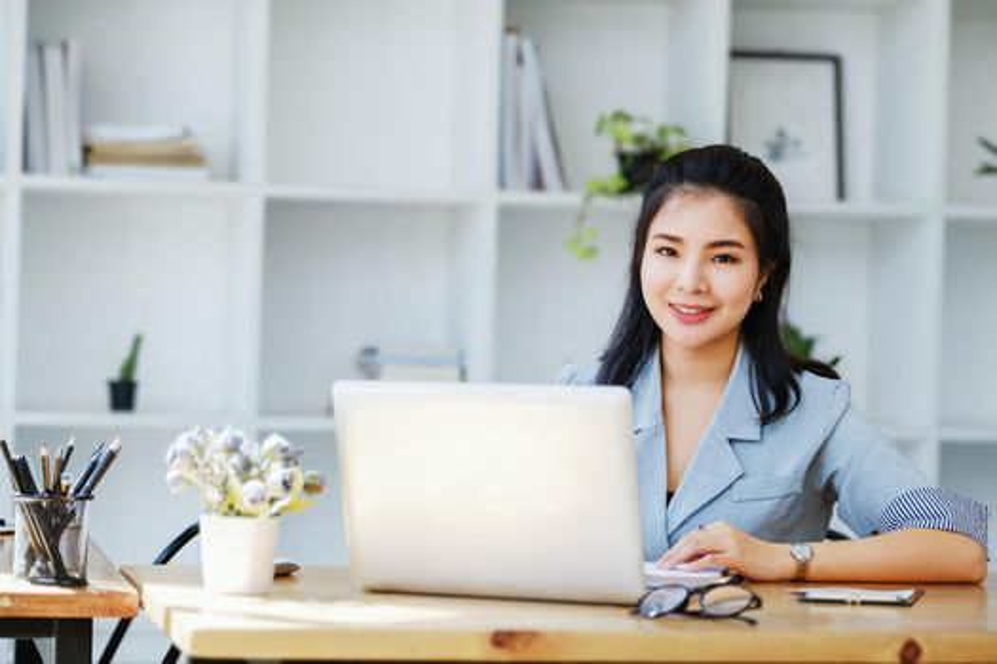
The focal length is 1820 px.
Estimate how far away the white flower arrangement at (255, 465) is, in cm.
214.6
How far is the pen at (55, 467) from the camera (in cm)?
232.4
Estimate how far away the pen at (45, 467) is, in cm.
233.4
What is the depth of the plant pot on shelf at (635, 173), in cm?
432.4
